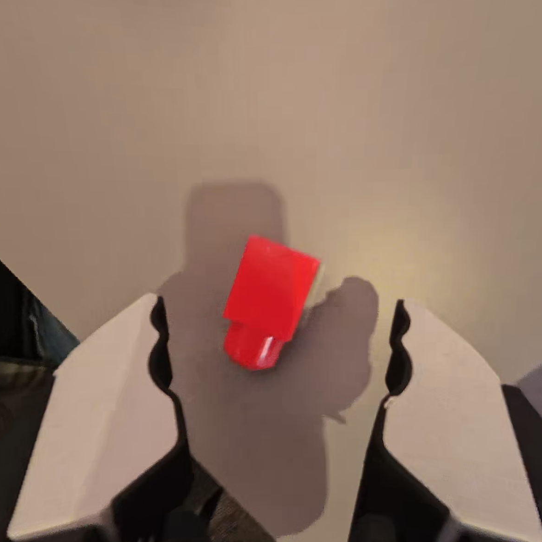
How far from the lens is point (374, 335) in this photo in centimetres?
18.5

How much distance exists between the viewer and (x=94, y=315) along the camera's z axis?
20.2 centimetres

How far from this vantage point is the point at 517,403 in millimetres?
77

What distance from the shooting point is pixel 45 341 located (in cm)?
35.1

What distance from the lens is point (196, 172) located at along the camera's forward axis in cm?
19.3

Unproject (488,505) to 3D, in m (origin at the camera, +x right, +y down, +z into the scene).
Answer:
(0.037, 0.040, 0.056)

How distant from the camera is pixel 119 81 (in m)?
0.20

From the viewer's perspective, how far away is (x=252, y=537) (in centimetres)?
90.8

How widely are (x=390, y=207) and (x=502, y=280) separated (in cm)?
6.5

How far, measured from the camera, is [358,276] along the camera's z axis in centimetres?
18.5

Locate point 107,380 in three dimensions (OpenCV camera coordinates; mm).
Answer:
(-38, 26, 84)

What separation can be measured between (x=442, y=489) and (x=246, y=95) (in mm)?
180

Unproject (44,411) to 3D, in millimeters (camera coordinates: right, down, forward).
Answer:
(-47, 30, 76)

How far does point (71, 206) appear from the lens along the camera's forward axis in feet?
0.66
